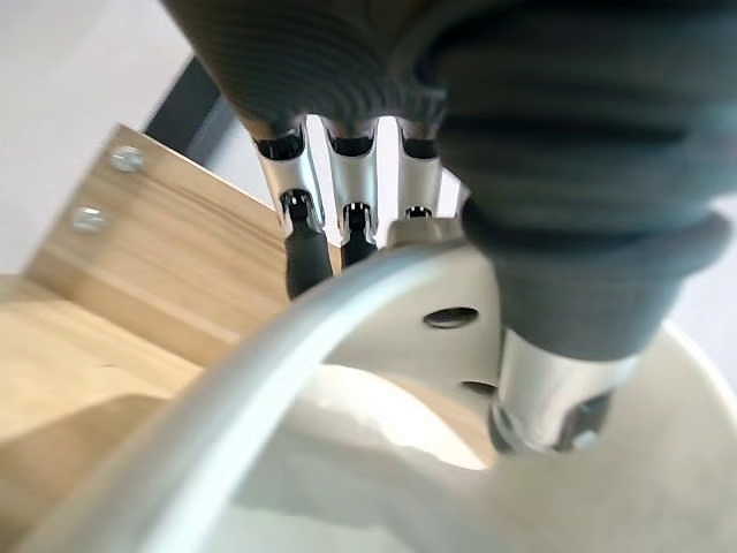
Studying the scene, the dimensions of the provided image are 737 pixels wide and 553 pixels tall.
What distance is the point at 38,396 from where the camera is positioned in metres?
0.079

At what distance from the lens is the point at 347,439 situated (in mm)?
118

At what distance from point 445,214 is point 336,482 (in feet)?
0.460

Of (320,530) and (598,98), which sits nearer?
(598,98)

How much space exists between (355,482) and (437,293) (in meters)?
0.074

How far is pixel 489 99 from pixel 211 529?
0.103m

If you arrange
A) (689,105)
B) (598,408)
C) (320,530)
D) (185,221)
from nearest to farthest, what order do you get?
(689,105), (598,408), (320,530), (185,221)

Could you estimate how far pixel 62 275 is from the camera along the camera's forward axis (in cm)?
11.9

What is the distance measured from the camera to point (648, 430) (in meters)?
0.107

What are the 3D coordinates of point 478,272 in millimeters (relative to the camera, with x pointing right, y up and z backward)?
(18, 2, -63)

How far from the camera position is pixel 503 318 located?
0.209 ft

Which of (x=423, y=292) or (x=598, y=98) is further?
(x=423, y=292)

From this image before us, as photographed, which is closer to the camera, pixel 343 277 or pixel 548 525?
pixel 343 277

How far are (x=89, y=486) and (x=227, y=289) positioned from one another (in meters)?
0.087

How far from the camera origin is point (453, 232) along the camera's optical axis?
0.248 ft

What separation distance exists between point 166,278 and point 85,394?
0.049 metres

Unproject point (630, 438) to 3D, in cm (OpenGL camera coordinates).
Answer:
(8.0, -4.8, -10.9)

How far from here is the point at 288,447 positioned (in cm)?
10.8

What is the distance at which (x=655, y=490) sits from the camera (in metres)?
0.104

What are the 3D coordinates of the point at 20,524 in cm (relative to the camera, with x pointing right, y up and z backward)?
(-5.8, -3.9, -5.5)

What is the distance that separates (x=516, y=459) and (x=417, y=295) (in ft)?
0.322

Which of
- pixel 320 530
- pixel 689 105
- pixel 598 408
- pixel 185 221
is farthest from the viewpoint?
pixel 185 221

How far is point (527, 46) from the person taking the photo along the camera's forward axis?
43 millimetres
